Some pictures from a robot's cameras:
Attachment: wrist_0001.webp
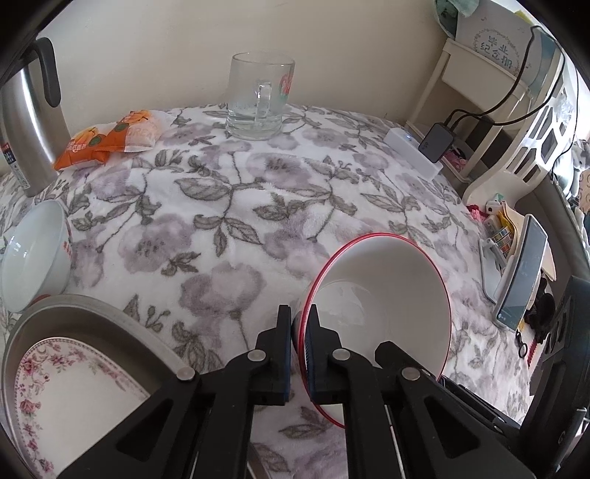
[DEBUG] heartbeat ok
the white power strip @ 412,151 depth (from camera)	32.4 cm
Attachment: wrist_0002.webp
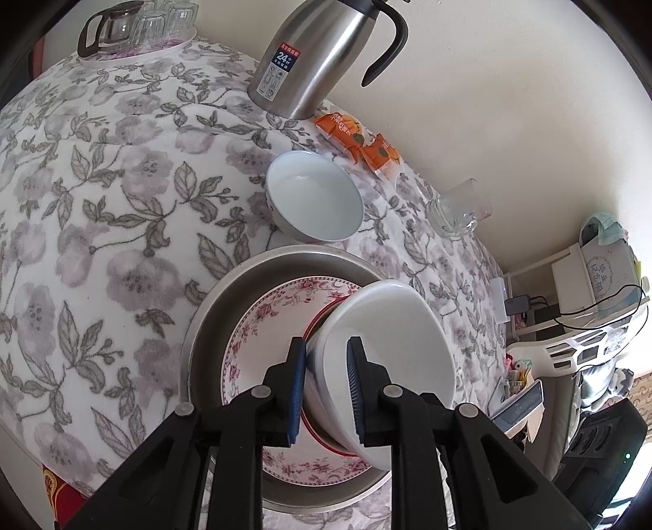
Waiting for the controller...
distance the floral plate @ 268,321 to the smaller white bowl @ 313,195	15.4 cm
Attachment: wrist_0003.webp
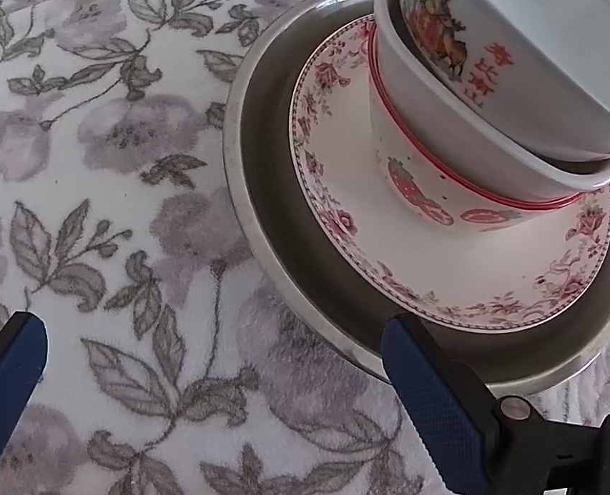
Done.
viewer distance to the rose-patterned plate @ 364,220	20.1 cm
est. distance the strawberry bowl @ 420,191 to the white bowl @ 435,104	5.3 cm
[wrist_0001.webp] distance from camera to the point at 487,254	27.1 cm
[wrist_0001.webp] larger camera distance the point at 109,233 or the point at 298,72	The point at 298,72
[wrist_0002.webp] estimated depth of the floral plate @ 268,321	19.5 cm
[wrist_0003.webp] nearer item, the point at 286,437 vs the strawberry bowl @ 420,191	The strawberry bowl @ 420,191
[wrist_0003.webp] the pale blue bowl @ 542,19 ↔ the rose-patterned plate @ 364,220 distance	12.0 cm
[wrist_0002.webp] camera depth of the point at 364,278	23.6 cm
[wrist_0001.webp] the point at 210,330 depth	15.6 cm
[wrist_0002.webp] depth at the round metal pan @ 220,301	16.3 cm
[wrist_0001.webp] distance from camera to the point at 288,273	19.1 cm
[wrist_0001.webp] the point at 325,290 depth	16.7 cm
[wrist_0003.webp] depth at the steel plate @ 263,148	18.5 cm
